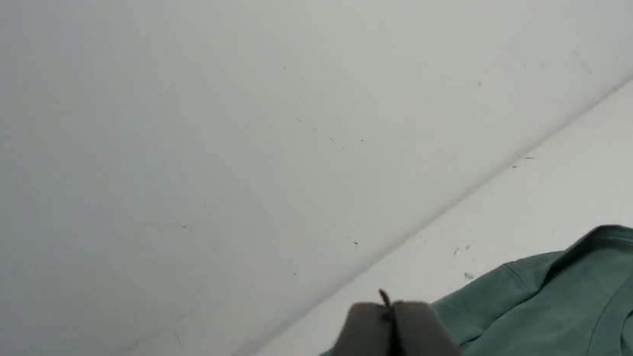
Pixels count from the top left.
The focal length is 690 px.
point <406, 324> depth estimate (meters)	0.104
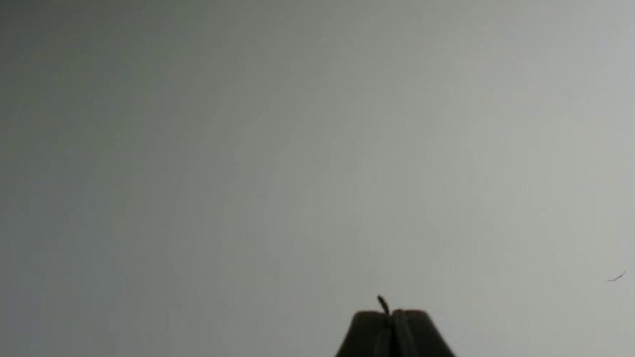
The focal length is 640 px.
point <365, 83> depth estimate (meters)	0.483
